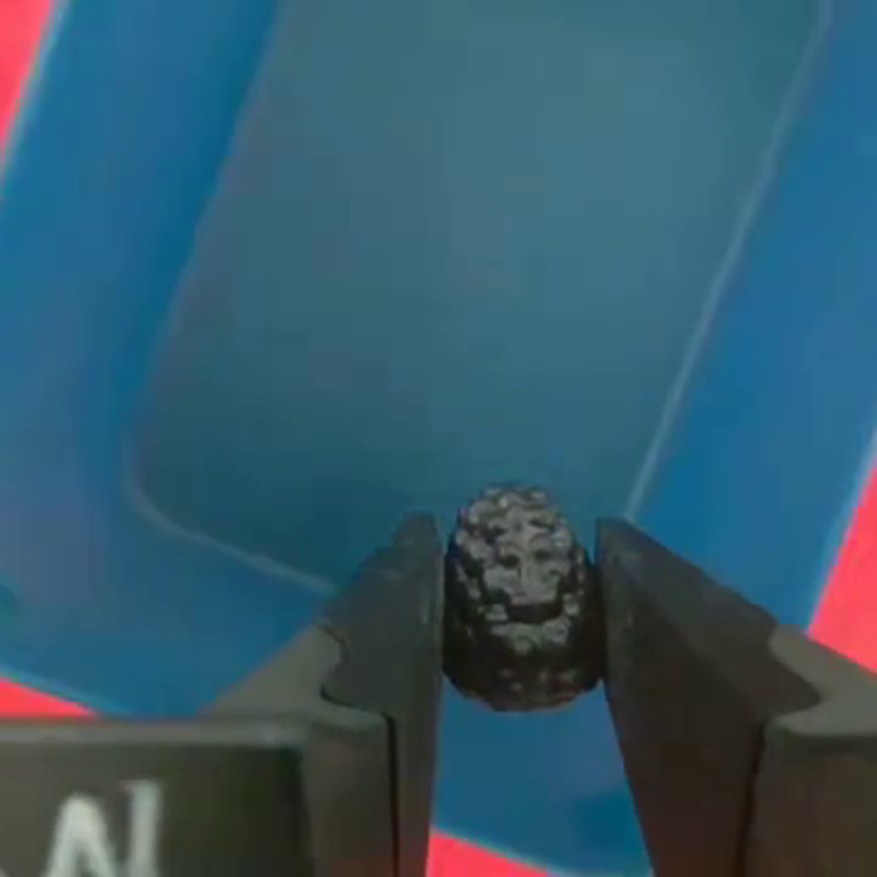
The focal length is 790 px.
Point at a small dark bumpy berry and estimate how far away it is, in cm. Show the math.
Pixel: (520, 605)
Opposite edges: (523, 488), (523, 710)
Size in the image = 710 − 488 = 222 px
Actual size ≈ 2.8 cm
Distance from the camera = focal length × actual size / size in the image = 790 × 2.8 / 222 = 10.0 cm
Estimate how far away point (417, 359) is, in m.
0.173
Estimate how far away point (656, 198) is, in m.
0.171
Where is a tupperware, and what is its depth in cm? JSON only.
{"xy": [454, 271], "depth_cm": 17.2}
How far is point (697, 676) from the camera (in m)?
0.066
